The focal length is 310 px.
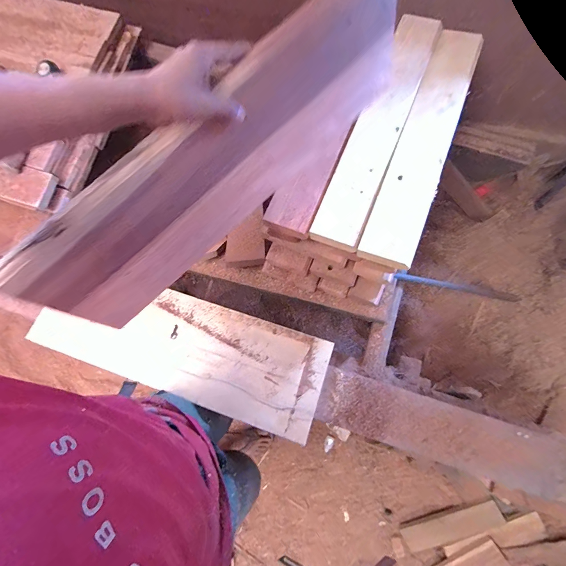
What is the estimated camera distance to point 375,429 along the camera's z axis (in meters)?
0.698

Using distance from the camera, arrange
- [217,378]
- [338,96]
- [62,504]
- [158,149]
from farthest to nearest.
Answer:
[217,378], [338,96], [158,149], [62,504]

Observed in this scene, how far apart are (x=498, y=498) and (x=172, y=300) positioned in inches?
58.32

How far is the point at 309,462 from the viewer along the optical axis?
139.1 centimetres

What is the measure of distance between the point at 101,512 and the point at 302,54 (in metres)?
0.547

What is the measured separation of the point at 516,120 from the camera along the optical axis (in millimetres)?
1187

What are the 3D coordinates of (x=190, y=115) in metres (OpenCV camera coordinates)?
(-0.114, -0.209, 0.379)

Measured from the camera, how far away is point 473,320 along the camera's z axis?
1.049 m

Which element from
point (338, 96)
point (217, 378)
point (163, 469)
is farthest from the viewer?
point (217, 378)

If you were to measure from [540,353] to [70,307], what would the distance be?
1366 mm

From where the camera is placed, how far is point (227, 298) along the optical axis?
3.998 feet

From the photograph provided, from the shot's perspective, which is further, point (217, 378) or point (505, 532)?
point (505, 532)

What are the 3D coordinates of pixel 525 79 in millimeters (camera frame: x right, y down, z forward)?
(867, -727, 1091)

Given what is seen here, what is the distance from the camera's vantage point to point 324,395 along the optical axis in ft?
2.403

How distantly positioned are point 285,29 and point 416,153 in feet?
1.456

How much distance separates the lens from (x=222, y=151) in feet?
1.442

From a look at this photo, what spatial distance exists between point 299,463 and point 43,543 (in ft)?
4.656

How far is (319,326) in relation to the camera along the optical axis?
48.19 inches

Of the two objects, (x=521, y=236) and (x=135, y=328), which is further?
(x=521, y=236)

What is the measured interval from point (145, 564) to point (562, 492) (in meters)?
1.007

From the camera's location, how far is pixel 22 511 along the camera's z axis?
6.36 inches

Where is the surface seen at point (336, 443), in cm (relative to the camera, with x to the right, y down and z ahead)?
(24.5, 72.9, 138.6)

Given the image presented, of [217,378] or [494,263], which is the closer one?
[217,378]
